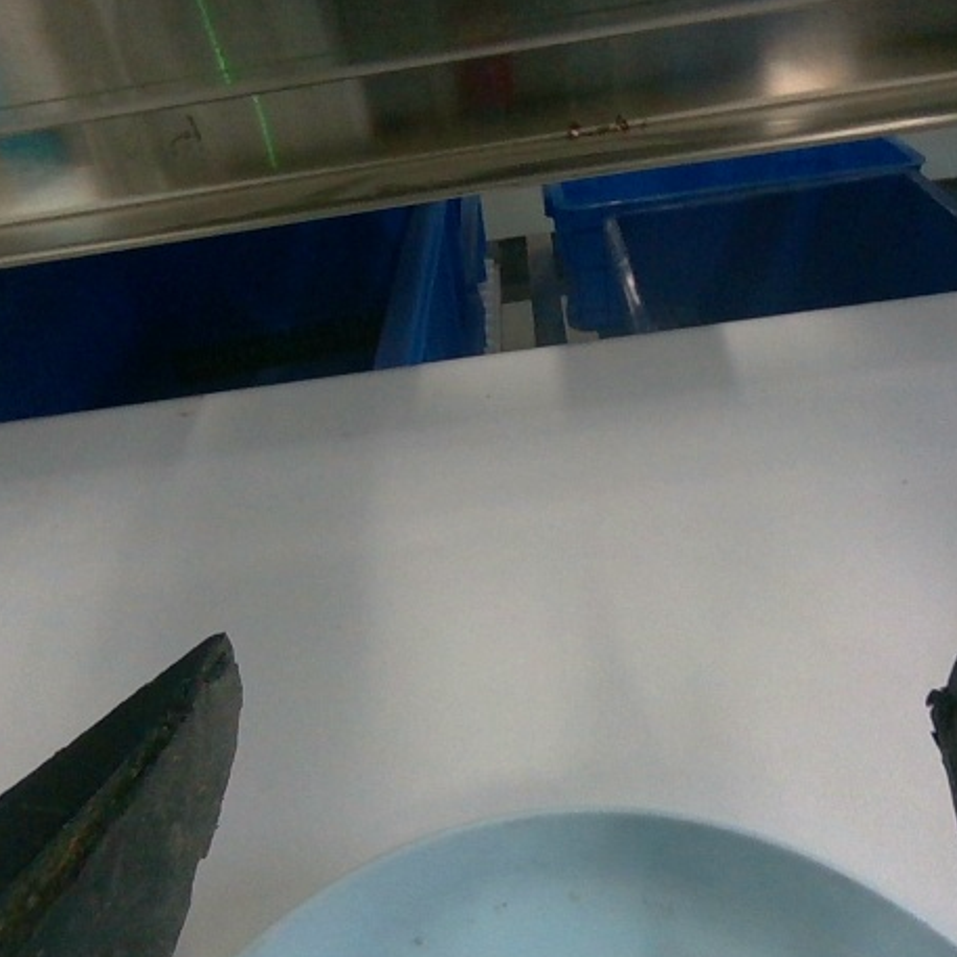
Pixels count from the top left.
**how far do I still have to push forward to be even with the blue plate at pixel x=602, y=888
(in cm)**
2.5 centimeters

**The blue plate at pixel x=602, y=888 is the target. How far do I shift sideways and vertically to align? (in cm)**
0.9 centimeters to the right; 8.1 centimeters down

